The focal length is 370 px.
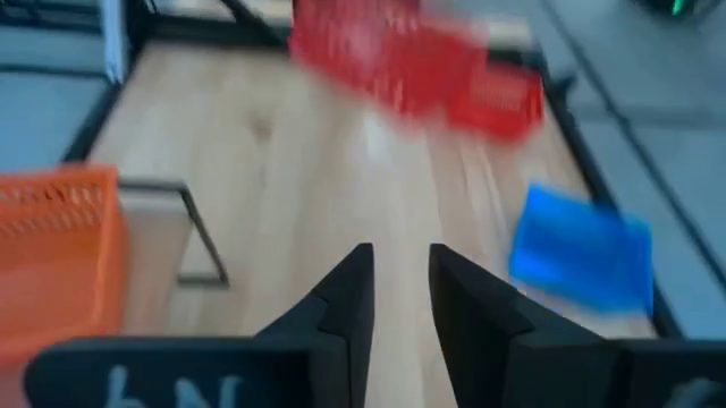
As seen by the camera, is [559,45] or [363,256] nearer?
[363,256]

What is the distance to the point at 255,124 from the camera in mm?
548

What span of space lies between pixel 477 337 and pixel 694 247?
78.90 inches

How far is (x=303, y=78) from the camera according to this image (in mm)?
616

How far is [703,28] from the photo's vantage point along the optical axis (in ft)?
8.846

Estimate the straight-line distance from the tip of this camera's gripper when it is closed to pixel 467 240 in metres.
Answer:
0.397

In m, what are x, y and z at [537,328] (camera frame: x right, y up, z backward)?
(0.029, -0.021, -0.062)

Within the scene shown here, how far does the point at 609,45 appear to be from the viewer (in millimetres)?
2428

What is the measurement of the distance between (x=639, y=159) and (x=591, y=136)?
242 mm

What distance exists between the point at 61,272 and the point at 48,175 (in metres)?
0.067

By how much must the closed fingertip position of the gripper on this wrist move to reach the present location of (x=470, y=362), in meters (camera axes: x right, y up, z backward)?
(0.012, -0.014, 0.033)

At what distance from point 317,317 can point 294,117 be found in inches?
20.96

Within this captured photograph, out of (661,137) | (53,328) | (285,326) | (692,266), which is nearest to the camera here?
(285,326)

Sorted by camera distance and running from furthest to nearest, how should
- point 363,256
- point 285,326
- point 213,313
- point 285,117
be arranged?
point 285,117 → point 213,313 → point 363,256 → point 285,326

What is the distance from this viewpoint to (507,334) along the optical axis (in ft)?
0.200

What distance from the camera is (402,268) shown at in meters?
0.451

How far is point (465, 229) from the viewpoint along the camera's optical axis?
494mm

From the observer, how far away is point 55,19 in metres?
0.603

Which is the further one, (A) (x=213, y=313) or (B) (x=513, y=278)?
(B) (x=513, y=278)

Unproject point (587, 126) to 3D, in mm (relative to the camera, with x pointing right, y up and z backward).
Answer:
(1159, 399, -1900)

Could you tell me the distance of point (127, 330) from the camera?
23.7cm

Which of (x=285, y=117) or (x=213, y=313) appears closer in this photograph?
(x=213, y=313)

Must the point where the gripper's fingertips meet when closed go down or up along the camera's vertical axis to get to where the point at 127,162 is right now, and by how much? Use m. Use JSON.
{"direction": "up", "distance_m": 0.072}

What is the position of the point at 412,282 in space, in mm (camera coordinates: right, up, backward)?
(59, -95, -443)

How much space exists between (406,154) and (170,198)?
351mm

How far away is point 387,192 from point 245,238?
0.642ft

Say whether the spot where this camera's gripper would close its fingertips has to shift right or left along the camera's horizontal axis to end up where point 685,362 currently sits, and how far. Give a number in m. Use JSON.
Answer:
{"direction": "right", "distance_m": 0.020}
